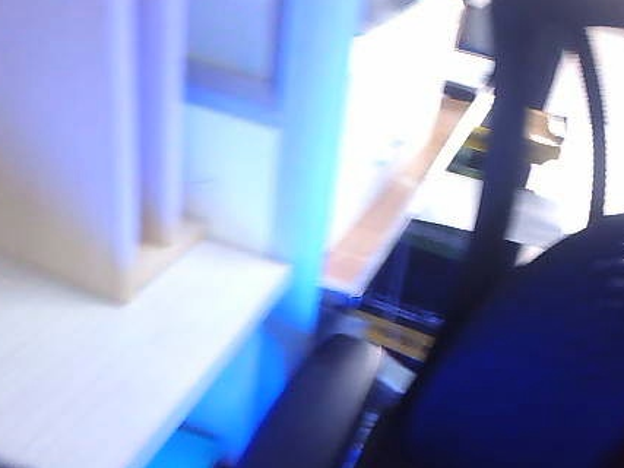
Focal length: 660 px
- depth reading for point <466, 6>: 1.388 metres
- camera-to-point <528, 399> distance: 0.678 metres
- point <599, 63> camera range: 0.736 metres
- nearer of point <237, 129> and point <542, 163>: point <237, 129>
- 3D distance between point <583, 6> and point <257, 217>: 0.423 metres
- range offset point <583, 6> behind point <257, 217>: 0.109 metres
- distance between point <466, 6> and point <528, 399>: 0.964 metres
